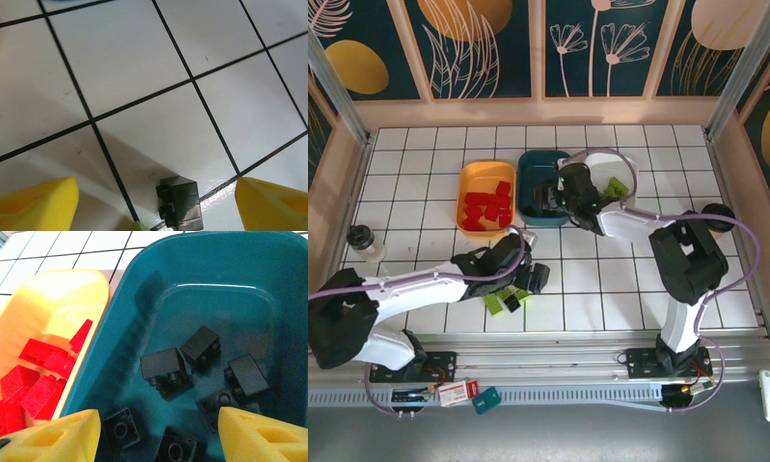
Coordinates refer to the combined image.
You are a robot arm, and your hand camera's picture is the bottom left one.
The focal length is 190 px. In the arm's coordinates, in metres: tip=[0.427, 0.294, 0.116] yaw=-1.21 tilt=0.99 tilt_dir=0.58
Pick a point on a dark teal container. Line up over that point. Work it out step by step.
Dark teal container: at (144, 284)
Where the gripper would land: (191, 432)
Gap right in the image ≈ -0.030 m
Gap up in the image ≈ 0.152 m
Image right, in the arm's axes = (cos(yaw), sin(yaw)) = (cos(-1.21), sin(-1.21)) = (0.353, -0.936)
Image up, in the arm's axes = (-sin(yaw), cos(yaw)) = (0.936, 0.353)
Move = gap right × image right + gap up × image up = -0.030 × (0.353, -0.936) + 0.152 × (0.936, 0.353) = (0.132, 0.082) m
Goal = tip + move = (0.427, 0.294) + (0.132, 0.082) = (0.559, 0.376) m
Length of the move = √(0.132² + 0.082²) = 0.155 m
Lined up to begin with (within 0.02 m)? 0.155 ≥ 0.02, so no
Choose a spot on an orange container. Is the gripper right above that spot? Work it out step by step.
Orange container: at (62, 302)
Where the gripper would land: (191, 432)
Gap right in the image ≈ -0.172 m
Gap up in the image ≈ 0.186 m
Image right, in the arm's axes = (cos(yaw), sin(yaw)) = (cos(-1.21), sin(-1.21)) = (0.353, -0.936)
Image up, in the arm's axes = (-sin(yaw), cos(yaw)) = (0.936, 0.353)
Move = gap right × image right + gap up × image up = -0.172 × (0.353, -0.936) + 0.186 × (0.936, 0.353) = (0.113, 0.227) m
Goal = tip + move = (0.427, 0.294) + (0.113, 0.227) = (0.540, 0.521) m
Length of the move = √(0.113² + 0.227²) = 0.254 m
Lined up (within 0.02 m)? 0.254 ≥ 0.02, so no
